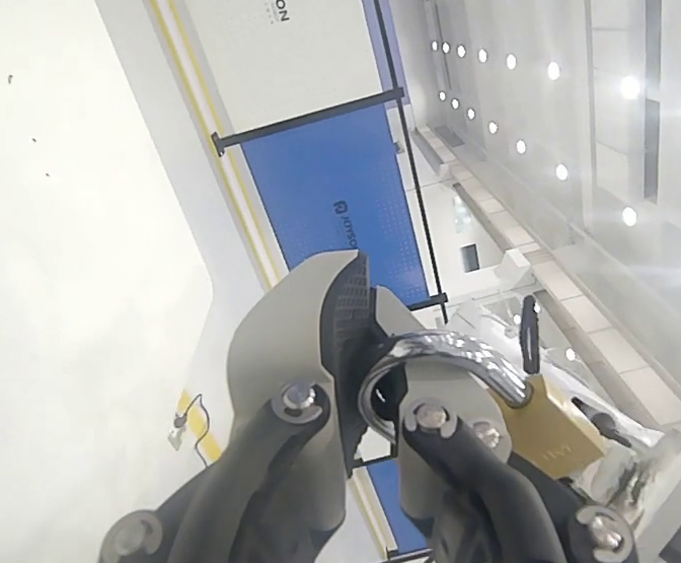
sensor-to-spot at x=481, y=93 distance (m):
7.7
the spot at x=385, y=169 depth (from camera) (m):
3.2
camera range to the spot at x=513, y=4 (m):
6.5
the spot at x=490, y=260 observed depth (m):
7.1
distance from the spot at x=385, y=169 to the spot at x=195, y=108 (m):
1.2
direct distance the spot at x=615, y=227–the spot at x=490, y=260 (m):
1.8
